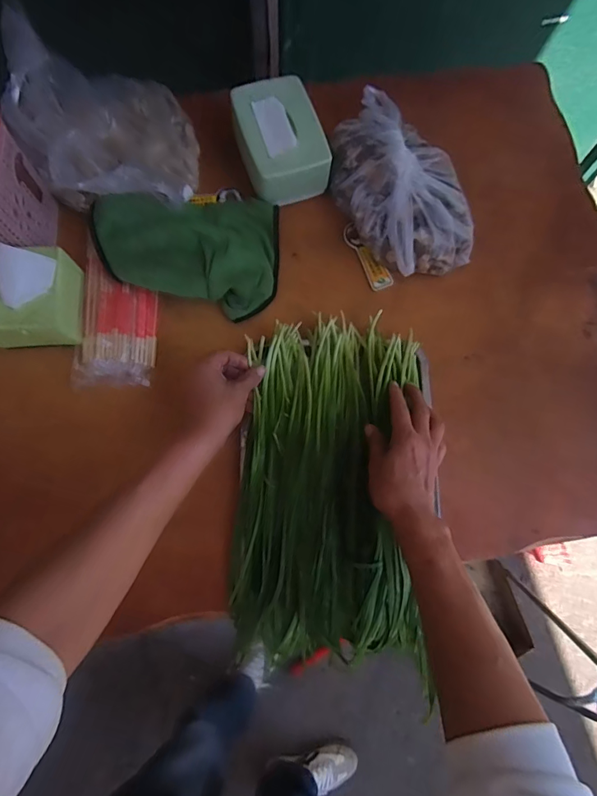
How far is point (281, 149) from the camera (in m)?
0.602
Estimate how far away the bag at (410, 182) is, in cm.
63.8
